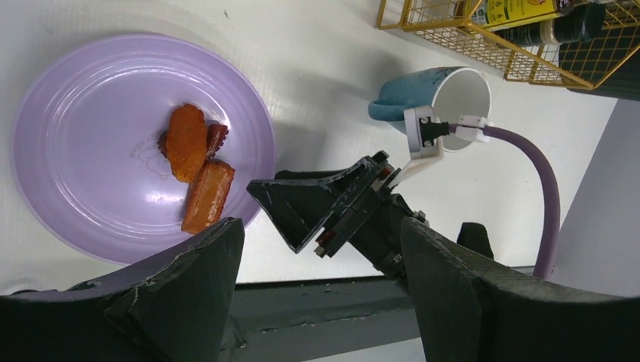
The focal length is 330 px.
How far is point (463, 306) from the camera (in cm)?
8.2
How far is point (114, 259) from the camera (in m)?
0.293
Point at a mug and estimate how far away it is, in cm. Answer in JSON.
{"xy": [427, 84], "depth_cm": 31.3}
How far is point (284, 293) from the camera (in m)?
0.415
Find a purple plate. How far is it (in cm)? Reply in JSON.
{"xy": [103, 192], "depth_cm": 28.3}
